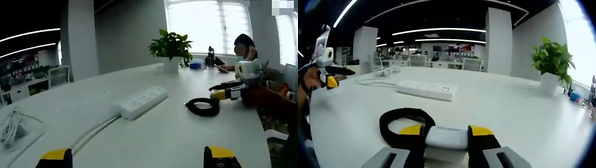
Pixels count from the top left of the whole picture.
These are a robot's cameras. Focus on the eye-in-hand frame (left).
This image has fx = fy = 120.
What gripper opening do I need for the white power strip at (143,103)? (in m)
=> 0.052
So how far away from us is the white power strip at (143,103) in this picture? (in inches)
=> 13.1
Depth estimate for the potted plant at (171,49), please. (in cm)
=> 87.2
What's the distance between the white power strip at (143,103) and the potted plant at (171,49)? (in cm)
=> 69.2
